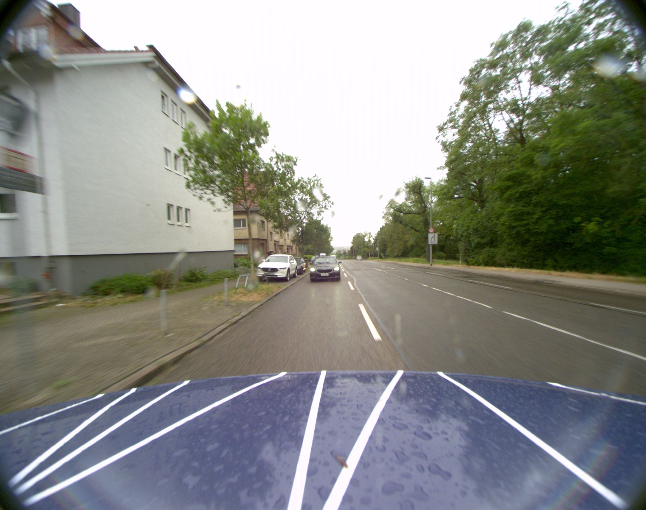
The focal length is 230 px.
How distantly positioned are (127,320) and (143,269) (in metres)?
4.73

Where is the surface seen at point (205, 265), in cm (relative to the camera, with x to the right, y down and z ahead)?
(-755, 50, 1445)

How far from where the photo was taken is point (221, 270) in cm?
1598

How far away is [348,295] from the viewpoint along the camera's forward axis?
9252mm

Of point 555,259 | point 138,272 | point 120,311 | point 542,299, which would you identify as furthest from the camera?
point 555,259

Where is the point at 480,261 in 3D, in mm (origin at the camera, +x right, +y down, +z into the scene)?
(15487, 380, 22424)

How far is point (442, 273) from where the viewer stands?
18.8 metres

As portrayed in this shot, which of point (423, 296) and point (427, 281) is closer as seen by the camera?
point (423, 296)

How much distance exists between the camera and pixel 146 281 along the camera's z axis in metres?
8.94

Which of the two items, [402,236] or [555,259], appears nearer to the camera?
[555,259]

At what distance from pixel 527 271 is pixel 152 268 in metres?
22.5

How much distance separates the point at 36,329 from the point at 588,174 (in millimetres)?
29262

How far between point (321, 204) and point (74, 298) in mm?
18559

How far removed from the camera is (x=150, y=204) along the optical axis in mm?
10129

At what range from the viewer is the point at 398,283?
40.7ft

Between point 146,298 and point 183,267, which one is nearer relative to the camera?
point 146,298

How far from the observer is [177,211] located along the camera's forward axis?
39.6ft

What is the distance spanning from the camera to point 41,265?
693cm

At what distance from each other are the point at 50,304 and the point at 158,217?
16.9ft

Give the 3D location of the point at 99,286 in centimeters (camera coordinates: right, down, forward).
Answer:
(-769, 99, 774)

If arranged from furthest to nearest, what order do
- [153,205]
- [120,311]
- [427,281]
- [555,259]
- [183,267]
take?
[555,259] → [427,281] → [183,267] → [153,205] → [120,311]

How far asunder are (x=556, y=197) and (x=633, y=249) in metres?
4.69

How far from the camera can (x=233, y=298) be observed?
8324 millimetres
